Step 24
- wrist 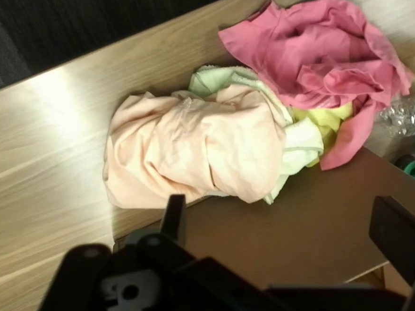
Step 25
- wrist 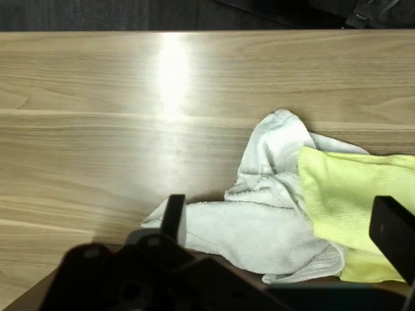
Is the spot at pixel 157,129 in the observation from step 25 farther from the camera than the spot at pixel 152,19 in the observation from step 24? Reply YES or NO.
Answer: NO
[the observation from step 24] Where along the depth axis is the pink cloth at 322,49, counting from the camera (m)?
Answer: roughly 0.514 m
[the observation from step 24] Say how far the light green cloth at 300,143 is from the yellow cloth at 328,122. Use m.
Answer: roughly 0.091 m
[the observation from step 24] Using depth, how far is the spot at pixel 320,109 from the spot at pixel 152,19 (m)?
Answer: roughly 0.836 m
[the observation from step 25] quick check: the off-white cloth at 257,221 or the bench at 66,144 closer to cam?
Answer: the off-white cloth
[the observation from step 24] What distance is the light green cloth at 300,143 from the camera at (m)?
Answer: roughly 0.510 m
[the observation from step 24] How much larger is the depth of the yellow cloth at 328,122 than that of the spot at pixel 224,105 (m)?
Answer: roughly 0.099 m
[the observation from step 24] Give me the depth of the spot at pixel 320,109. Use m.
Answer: roughly 0.541 m
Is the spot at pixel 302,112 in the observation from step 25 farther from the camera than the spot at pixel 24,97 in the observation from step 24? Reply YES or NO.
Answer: NO
